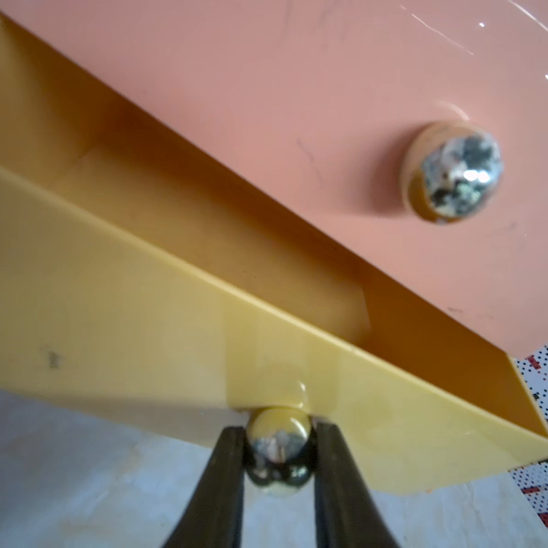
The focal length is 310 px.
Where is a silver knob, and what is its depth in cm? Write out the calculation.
Location: (279, 466)
Endpoints: (251, 451), (314, 452)
Size in the image = sqrt((314 - 251)^2 + (452 - 451)^2) = 63 px
True size: about 1.7 cm
Depth = focal length * true size / size in the image = 310 * 1.7 / 63 = 8.4 cm
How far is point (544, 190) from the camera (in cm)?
8.3
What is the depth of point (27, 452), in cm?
15.9
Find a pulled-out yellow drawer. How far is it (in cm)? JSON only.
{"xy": [56, 257], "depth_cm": 5.4}
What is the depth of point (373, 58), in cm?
6.7
